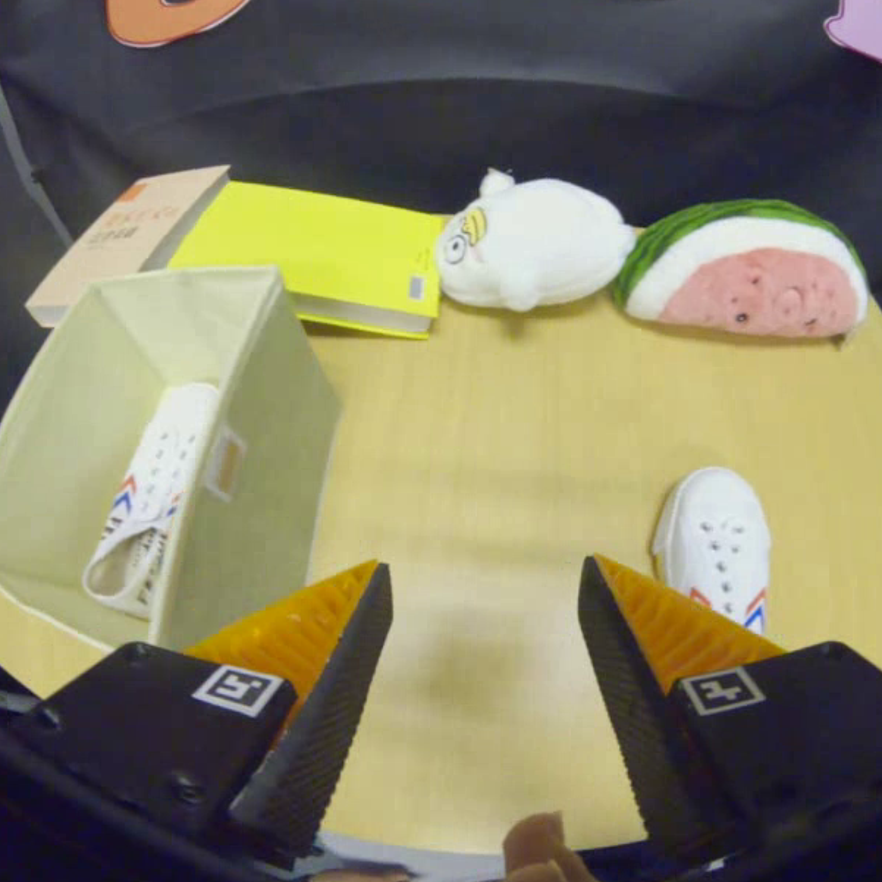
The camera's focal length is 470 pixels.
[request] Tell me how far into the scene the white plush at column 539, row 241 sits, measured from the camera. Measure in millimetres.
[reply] 407 millimetres
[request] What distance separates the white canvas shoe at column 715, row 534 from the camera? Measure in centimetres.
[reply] 29.0 centimetres
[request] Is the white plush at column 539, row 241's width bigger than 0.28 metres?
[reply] no
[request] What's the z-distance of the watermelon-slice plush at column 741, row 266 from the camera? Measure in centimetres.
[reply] 38.3 centimetres
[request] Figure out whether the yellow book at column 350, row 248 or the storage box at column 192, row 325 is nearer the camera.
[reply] the storage box
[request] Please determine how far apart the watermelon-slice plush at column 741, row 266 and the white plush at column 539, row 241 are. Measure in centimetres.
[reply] 19.1 centimetres
